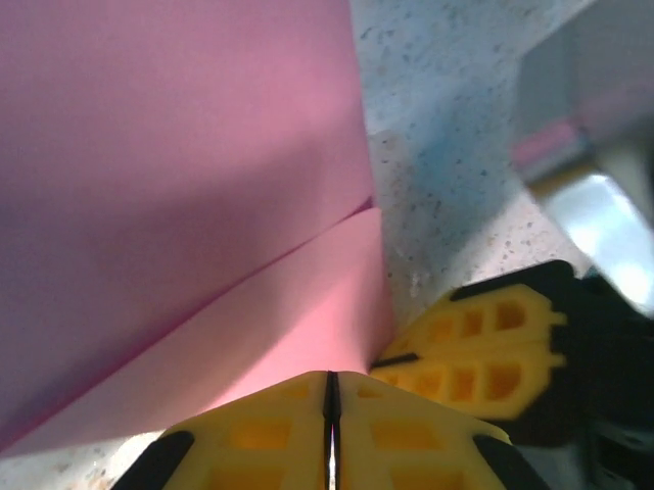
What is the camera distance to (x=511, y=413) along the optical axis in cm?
9.1

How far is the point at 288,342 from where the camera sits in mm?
108

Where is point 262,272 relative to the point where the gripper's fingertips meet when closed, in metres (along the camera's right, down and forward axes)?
(-0.017, -0.028, 0.001)

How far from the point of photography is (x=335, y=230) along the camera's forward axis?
105mm

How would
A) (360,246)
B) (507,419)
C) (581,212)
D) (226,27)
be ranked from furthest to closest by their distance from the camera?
(360,246) → (507,419) → (226,27) → (581,212)

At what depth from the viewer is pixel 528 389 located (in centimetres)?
9.2

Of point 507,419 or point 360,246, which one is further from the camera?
point 360,246

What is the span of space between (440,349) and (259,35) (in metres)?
0.10

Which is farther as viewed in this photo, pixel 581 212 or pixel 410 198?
pixel 410 198

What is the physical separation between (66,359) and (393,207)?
0.09m

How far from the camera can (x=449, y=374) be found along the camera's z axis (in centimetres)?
11.2

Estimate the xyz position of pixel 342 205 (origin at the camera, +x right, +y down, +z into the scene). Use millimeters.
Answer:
(4, -10, 104)

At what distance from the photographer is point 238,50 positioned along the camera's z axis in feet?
0.24

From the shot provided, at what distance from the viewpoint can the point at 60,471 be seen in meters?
0.08

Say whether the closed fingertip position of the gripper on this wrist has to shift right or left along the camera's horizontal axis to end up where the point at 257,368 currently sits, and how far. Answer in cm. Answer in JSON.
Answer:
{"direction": "left", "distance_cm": 2.0}

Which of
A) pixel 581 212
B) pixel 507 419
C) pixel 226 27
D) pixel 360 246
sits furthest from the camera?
pixel 360 246

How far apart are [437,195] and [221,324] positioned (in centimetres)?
7.9

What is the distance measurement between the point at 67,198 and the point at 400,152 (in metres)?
0.08

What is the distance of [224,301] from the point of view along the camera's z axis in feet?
0.30

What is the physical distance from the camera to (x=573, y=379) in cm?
8.7

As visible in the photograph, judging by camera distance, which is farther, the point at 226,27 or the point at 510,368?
the point at 510,368

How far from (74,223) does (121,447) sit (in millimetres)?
53

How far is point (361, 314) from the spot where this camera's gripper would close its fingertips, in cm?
3.5

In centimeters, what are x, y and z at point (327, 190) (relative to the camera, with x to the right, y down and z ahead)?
(0.0, -1.3, 9.9)

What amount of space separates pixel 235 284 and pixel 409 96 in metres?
0.07

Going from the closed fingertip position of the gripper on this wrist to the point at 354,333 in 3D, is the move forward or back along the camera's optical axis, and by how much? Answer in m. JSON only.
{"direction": "forward", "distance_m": 0.032}

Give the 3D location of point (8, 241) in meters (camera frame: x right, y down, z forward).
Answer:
(-0.050, 0.000, 0.061)
